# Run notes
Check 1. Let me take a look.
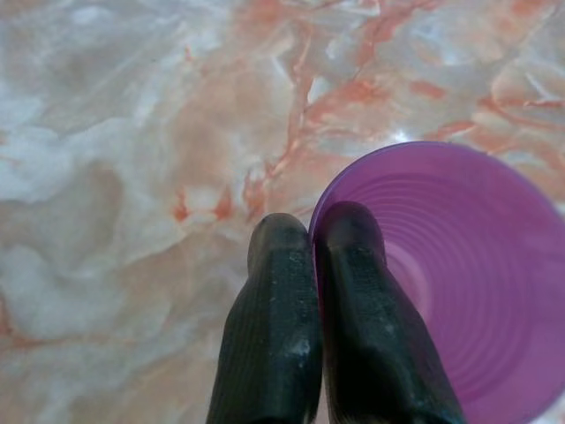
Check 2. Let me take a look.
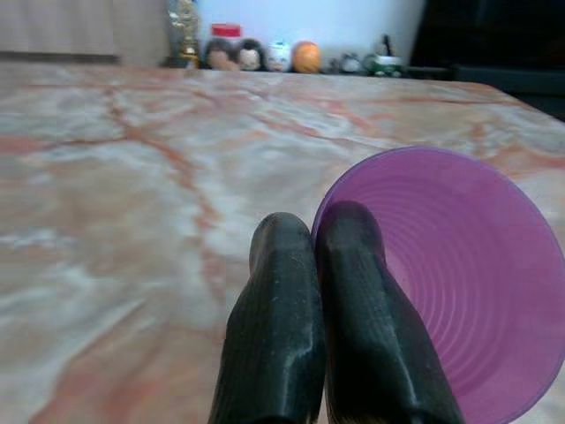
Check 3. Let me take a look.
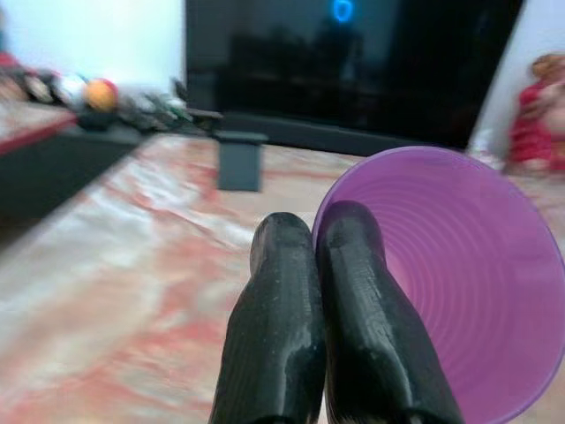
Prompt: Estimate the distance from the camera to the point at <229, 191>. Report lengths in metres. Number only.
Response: 0.514

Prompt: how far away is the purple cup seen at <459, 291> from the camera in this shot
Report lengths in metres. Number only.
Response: 0.129

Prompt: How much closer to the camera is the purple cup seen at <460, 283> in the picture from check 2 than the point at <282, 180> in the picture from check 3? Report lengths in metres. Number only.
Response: 0.448

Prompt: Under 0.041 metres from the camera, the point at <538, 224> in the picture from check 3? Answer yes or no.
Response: no

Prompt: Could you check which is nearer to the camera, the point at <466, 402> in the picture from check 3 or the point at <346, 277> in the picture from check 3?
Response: point at <346, 277> in the picture from check 3

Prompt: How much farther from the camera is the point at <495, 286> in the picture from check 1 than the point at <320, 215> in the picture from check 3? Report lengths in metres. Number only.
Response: 0.028

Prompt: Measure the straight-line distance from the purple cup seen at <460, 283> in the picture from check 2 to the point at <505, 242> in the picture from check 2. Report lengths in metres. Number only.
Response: 0.023

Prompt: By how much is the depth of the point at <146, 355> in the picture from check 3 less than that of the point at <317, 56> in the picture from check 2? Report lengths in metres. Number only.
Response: 1.020

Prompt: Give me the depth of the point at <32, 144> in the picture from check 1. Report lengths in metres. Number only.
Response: 0.219

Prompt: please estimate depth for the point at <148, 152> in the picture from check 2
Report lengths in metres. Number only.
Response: 0.410

